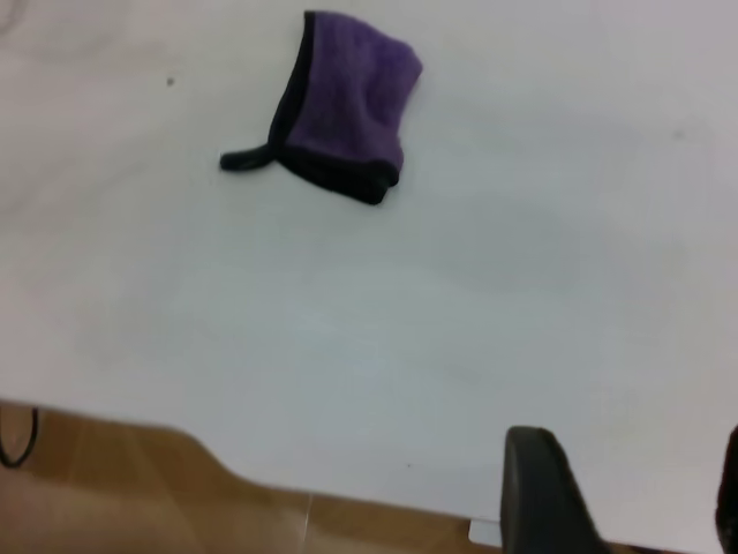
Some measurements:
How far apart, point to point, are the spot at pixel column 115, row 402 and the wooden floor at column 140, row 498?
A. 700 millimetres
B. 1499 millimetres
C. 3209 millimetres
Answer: A.
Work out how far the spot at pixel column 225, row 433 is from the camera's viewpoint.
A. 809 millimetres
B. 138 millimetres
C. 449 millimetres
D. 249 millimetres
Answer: C.
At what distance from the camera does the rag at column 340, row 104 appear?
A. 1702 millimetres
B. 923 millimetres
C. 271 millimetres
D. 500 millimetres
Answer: D.
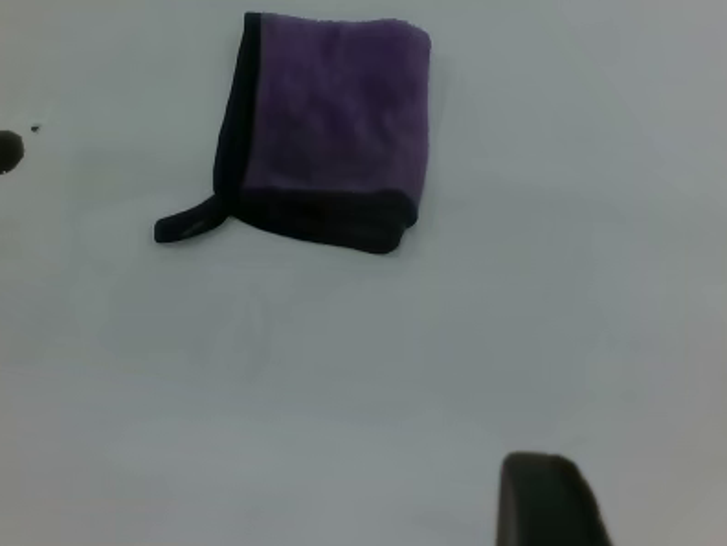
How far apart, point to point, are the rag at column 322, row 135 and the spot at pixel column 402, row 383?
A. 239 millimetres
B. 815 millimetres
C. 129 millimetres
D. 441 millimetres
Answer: C.
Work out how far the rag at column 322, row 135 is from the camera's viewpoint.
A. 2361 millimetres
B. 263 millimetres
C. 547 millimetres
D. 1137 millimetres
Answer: C.
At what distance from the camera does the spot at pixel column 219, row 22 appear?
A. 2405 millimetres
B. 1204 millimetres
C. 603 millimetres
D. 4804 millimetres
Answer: C.
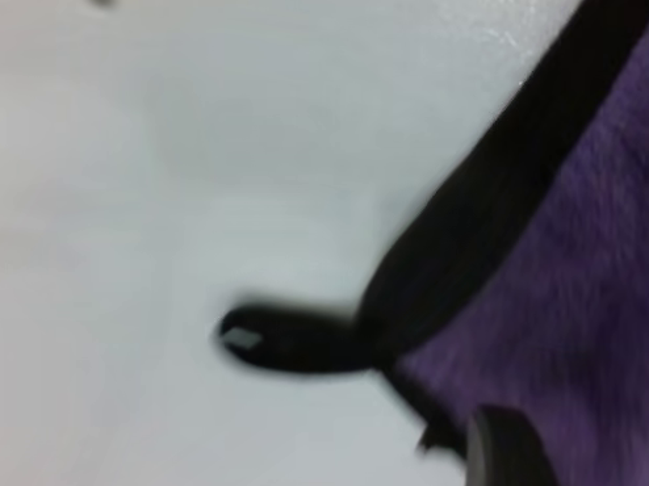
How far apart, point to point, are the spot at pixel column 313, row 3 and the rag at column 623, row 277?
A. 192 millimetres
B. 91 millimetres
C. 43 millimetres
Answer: B.
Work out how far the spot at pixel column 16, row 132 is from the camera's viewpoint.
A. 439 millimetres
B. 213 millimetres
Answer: B.
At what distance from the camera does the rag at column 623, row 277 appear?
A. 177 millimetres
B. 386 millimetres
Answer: A.
